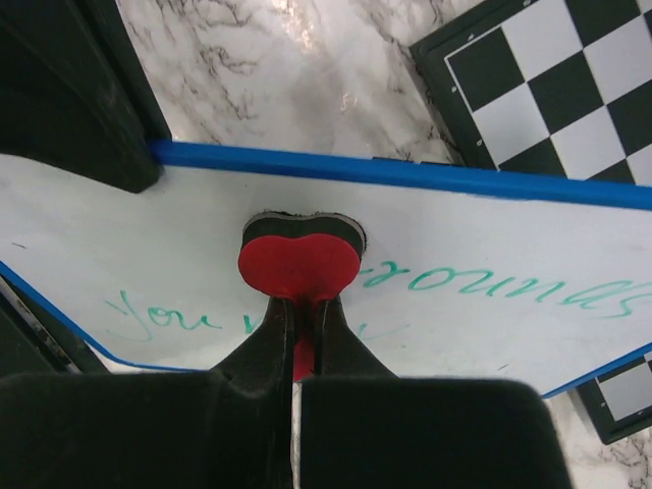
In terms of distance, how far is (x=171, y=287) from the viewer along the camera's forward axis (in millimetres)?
168

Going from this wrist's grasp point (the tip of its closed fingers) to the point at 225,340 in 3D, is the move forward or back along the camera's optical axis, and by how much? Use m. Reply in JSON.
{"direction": "forward", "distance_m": 0.070}

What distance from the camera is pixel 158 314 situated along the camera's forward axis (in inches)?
7.62

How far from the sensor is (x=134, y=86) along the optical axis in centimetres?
9.2

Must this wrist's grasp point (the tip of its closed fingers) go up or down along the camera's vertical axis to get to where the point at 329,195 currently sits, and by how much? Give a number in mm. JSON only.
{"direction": "up", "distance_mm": 34}

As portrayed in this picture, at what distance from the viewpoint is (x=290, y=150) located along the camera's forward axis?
0.263 m

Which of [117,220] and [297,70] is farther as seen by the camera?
[297,70]

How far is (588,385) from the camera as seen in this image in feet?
0.930

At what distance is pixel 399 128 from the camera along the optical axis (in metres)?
0.259

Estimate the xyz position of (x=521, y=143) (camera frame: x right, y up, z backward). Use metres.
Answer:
(0.117, 0.063, -0.241)

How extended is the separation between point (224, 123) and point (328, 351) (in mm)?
209

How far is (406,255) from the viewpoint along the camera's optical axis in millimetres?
136

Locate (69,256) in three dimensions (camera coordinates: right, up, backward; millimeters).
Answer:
(-97, -4, -148)

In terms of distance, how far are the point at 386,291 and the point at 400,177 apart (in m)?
0.063

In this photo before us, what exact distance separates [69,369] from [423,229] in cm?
31.4

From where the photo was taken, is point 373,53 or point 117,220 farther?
point 373,53

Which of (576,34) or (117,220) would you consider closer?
(117,220)

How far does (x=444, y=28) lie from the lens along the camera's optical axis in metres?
0.226

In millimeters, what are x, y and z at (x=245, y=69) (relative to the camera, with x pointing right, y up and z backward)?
(-53, 111, -250)

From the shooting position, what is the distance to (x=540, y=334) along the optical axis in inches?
7.19

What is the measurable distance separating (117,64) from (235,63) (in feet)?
0.594

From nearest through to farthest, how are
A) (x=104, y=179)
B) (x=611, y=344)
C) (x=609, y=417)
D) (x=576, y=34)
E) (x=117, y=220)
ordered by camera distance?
(x=104, y=179), (x=117, y=220), (x=611, y=344), (x=576, y=34), (x=609, y=417)

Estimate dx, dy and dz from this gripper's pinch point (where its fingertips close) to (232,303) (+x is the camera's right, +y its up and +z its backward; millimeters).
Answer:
(-37, -5, -29)

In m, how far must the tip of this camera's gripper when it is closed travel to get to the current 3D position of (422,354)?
0.093

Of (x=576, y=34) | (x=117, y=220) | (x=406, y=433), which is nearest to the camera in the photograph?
(x=406, y=433)

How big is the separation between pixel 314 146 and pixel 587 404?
26.9cm

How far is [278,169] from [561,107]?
20.9 cm
